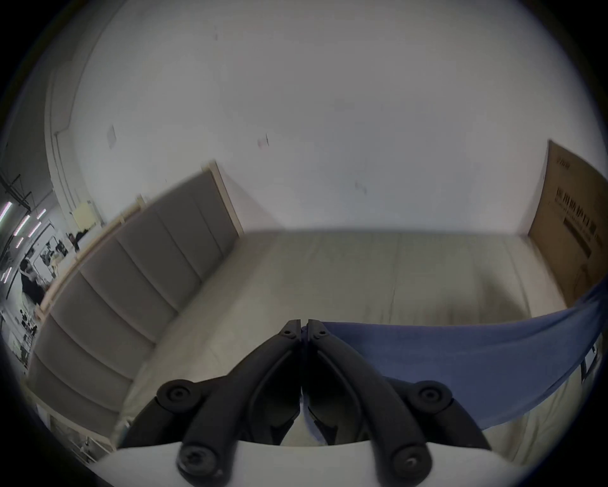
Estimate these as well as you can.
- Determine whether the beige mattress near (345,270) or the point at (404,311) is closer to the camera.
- The point at (404,311).
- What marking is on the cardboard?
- It has dark printed characters on its brown surface.
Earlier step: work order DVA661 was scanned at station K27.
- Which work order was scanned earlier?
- Work order DVA661
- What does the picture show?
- A black gripper holds a blue cloth over a bed with a beige surface and a padded grey headboard, next to a white wall.
